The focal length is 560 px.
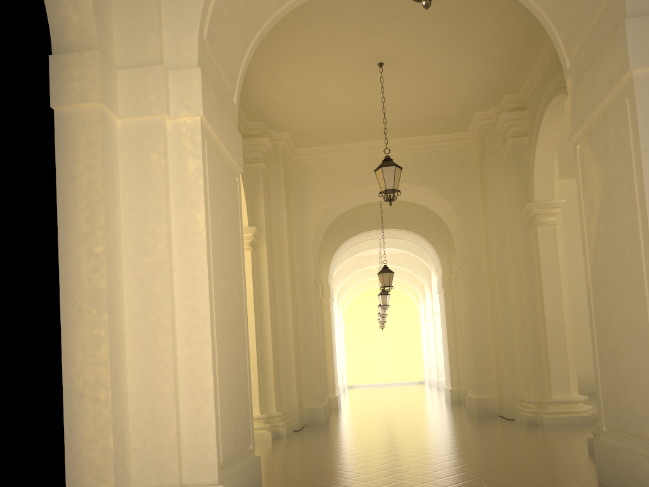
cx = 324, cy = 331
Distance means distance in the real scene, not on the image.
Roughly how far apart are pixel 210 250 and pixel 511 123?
8.62 meters

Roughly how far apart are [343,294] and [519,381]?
1950cm

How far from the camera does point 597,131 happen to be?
17.2ft

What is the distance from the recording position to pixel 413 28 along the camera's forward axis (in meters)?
8.80

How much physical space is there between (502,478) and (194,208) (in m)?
4.28

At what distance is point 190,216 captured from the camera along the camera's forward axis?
4.78 meters

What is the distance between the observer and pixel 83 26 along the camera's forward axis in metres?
4.52

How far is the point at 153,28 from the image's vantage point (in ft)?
15.8

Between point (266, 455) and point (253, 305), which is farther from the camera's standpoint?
point (253, 305)

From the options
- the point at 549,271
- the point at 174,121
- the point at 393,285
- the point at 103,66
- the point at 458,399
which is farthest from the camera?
the point at 393,285

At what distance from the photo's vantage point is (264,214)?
11.7m

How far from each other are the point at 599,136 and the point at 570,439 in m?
4.95

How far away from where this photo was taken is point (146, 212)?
4718 millimetres

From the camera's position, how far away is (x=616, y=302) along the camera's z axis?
16.7 ft

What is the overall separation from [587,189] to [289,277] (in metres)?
7.60

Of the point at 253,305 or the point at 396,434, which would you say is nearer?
the point at 396,434

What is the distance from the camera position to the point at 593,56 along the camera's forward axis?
17.1ft

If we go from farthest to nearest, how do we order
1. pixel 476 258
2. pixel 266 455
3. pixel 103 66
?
pixel 476 258, pixel 266 455, pixel 103 66

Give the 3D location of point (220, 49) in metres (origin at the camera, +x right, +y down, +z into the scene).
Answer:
(-1.02, -2.78, 5.47)

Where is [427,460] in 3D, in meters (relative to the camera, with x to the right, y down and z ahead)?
(1.39, 1.73, 7.48)

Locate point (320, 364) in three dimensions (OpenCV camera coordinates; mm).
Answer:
(-100, 783, 13500)

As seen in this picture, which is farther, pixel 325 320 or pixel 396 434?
pixel 325 320

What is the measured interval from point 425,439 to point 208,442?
18.5 ft
